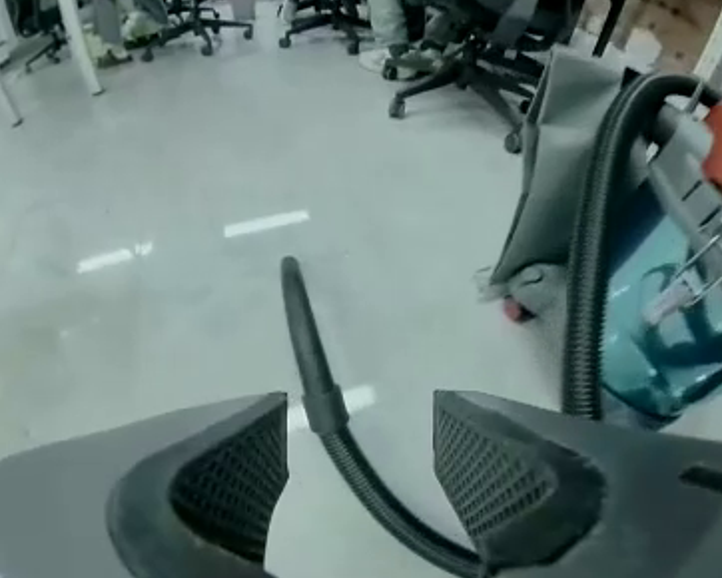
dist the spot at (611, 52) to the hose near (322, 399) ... 198.5 centimeters.
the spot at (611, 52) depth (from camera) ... 99.1 centimeters.
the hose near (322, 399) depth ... 33.3 centimeters.
